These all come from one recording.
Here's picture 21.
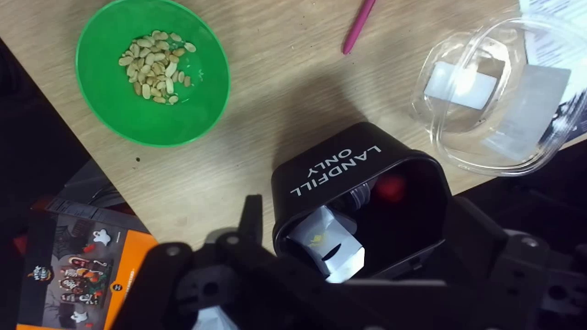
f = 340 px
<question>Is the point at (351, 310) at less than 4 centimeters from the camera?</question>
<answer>No.</answer>
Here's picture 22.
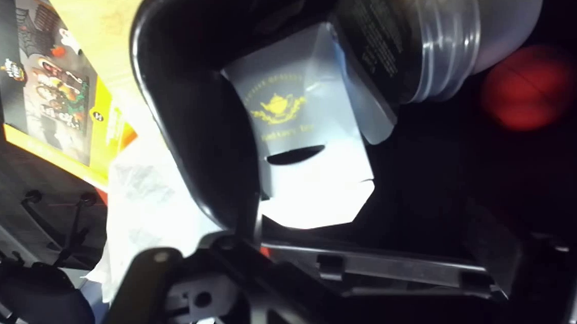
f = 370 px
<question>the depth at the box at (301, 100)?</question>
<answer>15.2 centimeters.</answer>
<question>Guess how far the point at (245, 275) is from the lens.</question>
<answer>9.8 centimeters.</answer>
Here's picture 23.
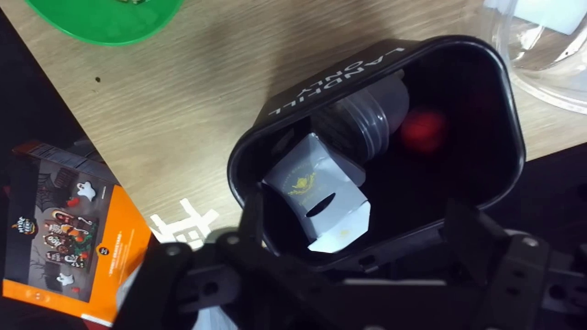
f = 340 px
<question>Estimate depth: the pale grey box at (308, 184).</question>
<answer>25.5 centimeters.</answer>
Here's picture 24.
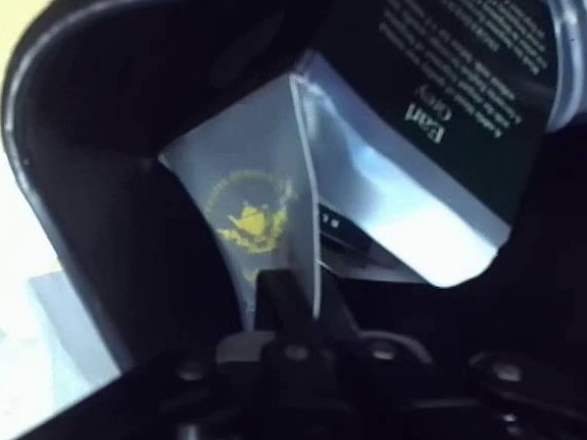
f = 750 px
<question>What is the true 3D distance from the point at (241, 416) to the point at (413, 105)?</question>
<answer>8.7 centimeters.</answer>
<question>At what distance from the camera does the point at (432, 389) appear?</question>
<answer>12.0 centimeters.</answer>
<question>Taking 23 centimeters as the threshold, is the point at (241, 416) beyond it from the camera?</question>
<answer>No.</answer>
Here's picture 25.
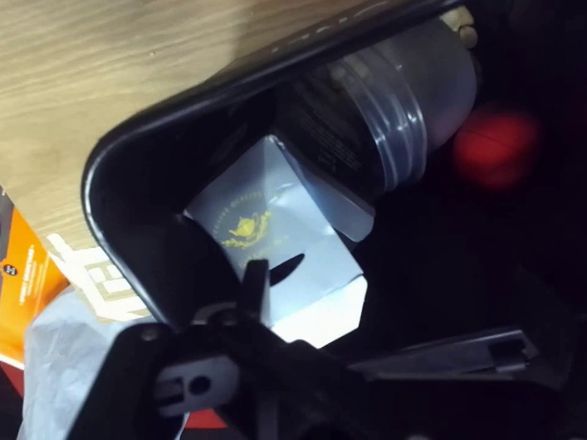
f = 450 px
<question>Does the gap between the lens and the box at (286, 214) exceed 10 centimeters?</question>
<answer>Yes.</answer>
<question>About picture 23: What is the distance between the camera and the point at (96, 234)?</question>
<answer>61.8 centimeters.</answer>
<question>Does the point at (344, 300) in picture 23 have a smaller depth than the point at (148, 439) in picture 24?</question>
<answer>Yes.</answer>
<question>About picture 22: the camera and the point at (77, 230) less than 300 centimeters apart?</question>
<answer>Yes.</answer>
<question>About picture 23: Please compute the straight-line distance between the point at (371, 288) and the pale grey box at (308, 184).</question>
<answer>16.5 centimeters.</answer>
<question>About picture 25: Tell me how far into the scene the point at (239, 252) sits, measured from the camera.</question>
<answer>18.4 centimeters.</answer>
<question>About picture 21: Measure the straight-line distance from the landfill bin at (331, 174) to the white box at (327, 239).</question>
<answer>7.5 centimeters.</answer>
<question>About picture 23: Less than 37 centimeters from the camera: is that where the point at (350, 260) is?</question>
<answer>Yes.</answer>
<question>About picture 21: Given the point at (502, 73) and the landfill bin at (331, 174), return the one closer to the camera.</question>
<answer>The landfill bin at (331, 174).</answer>
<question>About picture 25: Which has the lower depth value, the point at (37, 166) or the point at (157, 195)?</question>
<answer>The point at (157, 195).</answer>
